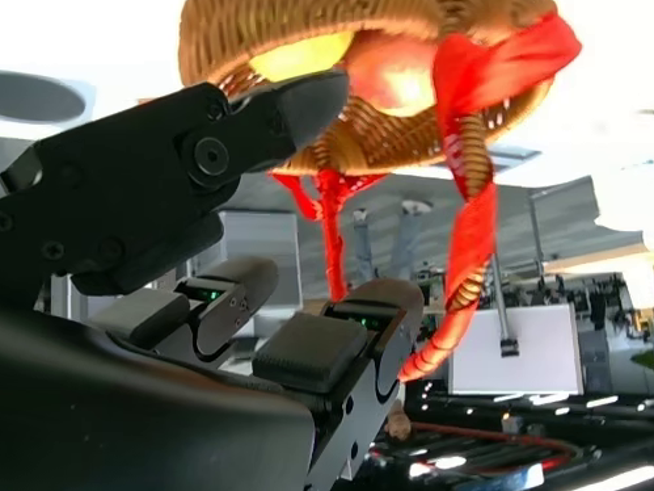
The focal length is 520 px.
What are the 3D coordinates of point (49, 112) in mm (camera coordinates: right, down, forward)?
(-218, -104, 400)

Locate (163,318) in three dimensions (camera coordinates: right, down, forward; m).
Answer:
(-0.037, 0.016, 0.115)

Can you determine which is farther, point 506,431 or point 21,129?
point 506,431

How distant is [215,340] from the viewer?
5.16 inches

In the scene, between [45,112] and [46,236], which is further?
[45,112]

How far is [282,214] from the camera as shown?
3.255m

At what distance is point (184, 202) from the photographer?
0.084 m

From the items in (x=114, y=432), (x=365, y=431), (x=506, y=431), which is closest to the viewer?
(x=114, y=432)

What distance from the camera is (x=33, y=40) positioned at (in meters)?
0.312

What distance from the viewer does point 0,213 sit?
6.6 cm

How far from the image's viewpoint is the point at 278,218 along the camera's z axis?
10.616ft

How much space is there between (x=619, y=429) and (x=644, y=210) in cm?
475.7

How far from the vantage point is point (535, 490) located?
12.017 ft

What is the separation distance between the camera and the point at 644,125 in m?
0.498

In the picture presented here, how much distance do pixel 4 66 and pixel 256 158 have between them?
330 mm

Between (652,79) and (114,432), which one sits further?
(652,79)

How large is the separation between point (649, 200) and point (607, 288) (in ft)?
19.517

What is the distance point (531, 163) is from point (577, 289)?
5.978 m

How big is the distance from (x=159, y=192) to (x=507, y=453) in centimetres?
460.5

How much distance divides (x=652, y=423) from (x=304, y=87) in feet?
17.691

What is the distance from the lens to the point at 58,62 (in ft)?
1.108

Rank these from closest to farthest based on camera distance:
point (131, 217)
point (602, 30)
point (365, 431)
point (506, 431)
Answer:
point (131, 217) < point (365, 431) < point (602, 30) < point (506, 431)

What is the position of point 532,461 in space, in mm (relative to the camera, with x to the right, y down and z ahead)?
(1611, 1691, 4022)
